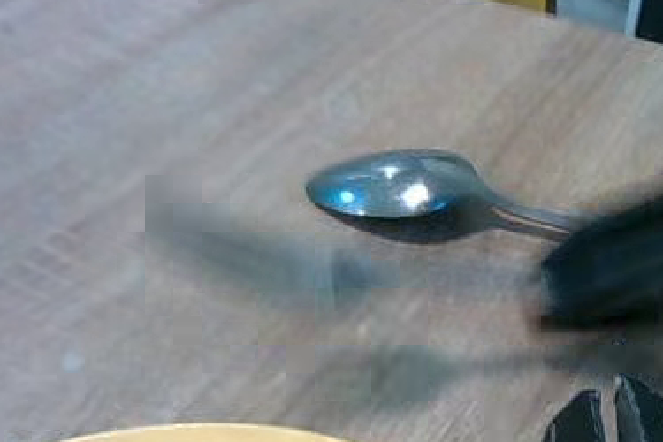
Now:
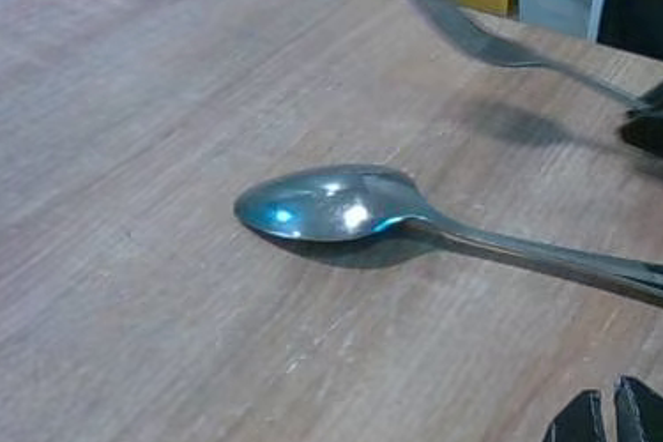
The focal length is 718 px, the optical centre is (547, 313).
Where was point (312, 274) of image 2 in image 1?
[376, 248]
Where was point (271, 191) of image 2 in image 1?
[337, 174]
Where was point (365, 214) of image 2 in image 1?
[425, 194]
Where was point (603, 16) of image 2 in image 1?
[640, 20]
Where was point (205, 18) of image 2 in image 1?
[272, 17]
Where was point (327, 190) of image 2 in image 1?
[388, 172]
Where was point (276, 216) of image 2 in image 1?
[342, 197]
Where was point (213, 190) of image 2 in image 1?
[284, 172]
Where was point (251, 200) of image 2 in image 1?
[320, 182]
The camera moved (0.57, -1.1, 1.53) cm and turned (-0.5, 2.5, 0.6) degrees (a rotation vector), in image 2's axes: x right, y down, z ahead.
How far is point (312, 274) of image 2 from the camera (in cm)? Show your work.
Match in image 1: (376, 248)
Lens distortion: small
With the camera's turn undone = (376, 248) rotated by (0.5, -2.5, -0.6) degrees = (342, 243)
Disparity in y = 243 - 274 = -31 px
Pixels from centre = 243 - 313 = -70 px
Depth = (focal length · move down - pixels from centre · move ahead) / disparity = (718 · (-1.1) - (-70) · 1.53) / (-31) = (-789.8 - (-107.1)) / (-31) = -682.7 / (-31) = 22.0 cm
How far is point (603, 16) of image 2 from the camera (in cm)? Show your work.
Match in image 1: (640, 20)
Lens distortion: small
With the camera's turn undone = (640, 20) rotated by (0.5, -2.5, -0.6) degrees = (605, 13)
Disparity in y = 13 - 16 = -3 px, too small to triangulate
Estimated depth ≈ 113.3 cm
